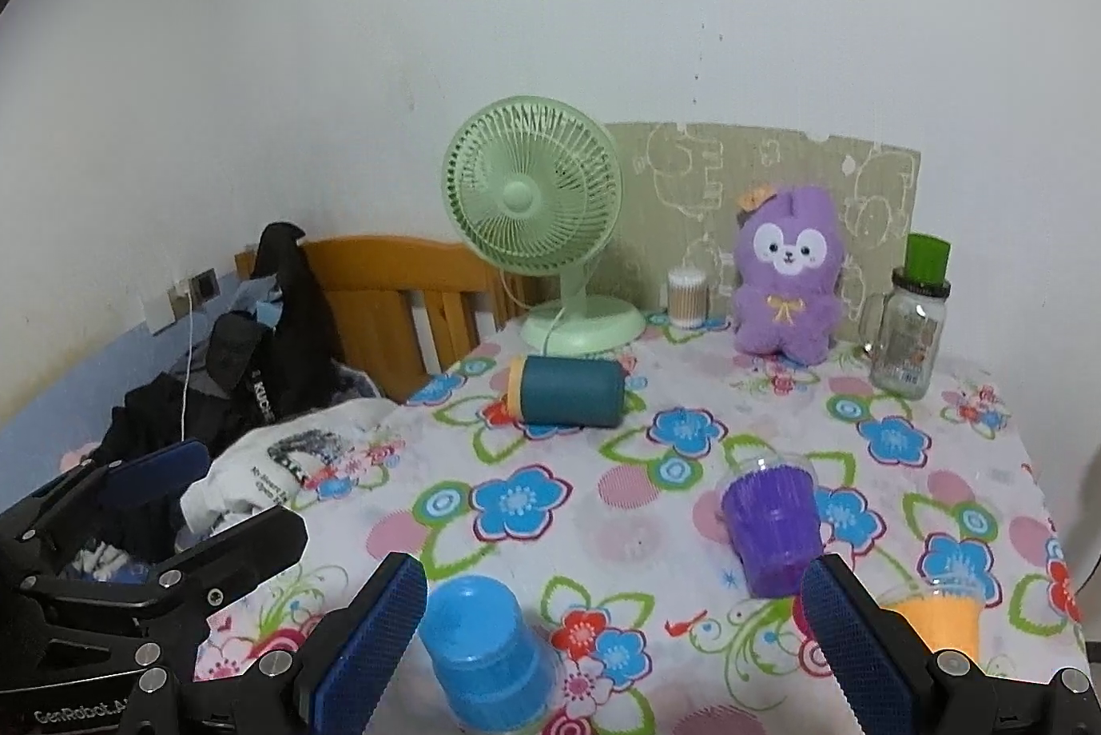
the purple cup located at <769, 497> ↔ the purple plush toy located at <787, 306> distance - 33 centimeters
object width the teal canister located at <547, 389> - 7 centimeters
distant one of the purple cup located at <769, 497>, the green fan located at <530, 169> - the green fan
the teal canister located at <547, 389> longest dimension - 11 centimeters
